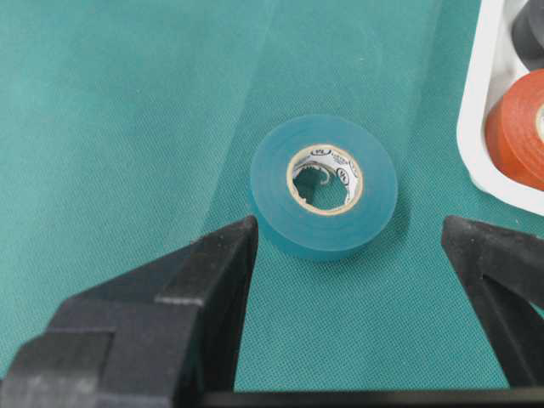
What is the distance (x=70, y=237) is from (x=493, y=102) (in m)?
0.235

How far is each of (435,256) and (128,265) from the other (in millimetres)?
148

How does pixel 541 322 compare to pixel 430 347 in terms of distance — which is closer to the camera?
pixel 541 322

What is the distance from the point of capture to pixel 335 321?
255 mm

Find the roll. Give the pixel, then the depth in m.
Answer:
(323,185), 0.279 m

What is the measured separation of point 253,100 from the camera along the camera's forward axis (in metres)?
0.294

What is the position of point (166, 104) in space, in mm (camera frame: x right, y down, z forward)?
(-53, -56, 286)

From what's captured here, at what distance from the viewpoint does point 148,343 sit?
0.250 ft

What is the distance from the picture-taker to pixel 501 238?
0.421 feet

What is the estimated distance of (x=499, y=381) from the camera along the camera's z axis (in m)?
0.253

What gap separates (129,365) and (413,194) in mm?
234

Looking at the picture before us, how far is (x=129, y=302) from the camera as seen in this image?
0.284 ft

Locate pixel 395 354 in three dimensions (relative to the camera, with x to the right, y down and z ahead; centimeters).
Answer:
(5.8, 6.5, 25.2)

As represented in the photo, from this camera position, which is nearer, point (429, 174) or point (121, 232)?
point (121, 232)

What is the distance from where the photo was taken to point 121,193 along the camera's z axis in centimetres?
26.5

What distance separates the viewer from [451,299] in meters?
0.266

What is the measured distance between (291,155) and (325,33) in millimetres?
94

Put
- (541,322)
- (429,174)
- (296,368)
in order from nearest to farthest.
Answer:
(541,322), (296,368), (429,174)
